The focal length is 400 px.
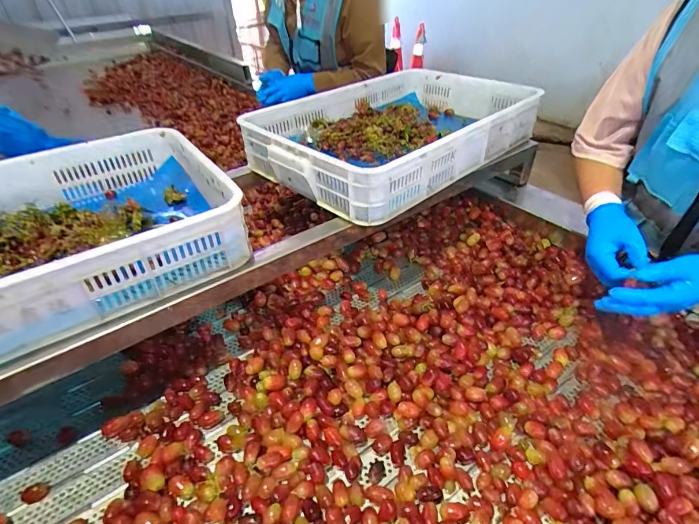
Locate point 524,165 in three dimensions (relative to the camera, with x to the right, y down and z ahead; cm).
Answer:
(42.6, -23.4, 97.1)

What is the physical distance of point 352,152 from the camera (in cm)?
90.4

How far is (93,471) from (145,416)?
0.282 feet

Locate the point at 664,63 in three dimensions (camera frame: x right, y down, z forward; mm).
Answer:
(462, -292, 587)

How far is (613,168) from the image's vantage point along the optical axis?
28.18 inches

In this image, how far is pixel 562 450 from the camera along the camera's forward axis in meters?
0.519

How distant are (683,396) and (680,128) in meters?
0.394

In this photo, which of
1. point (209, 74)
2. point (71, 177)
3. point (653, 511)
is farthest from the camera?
point (209, 74)

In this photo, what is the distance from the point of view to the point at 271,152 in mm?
737

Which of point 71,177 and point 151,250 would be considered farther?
point 71,177

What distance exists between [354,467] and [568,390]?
34.1cm

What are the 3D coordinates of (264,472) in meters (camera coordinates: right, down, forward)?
(-0.107, 0.267, 0.505)

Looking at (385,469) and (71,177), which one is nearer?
(385,469)

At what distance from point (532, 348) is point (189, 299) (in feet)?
1.804

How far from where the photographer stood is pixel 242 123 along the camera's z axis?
0.809 m

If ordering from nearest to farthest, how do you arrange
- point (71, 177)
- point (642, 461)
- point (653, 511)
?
point (653, 511)
point (642, 461)
point (71, 177)

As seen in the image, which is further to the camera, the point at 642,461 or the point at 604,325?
the point at 604,325

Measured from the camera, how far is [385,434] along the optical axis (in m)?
0.546

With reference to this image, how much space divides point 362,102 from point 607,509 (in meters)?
0.917

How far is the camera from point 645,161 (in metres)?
0.672

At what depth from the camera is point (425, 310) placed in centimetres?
69.3

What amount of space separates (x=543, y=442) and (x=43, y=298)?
2.130ft

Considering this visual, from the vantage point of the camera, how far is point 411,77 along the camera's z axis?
3.778 ft
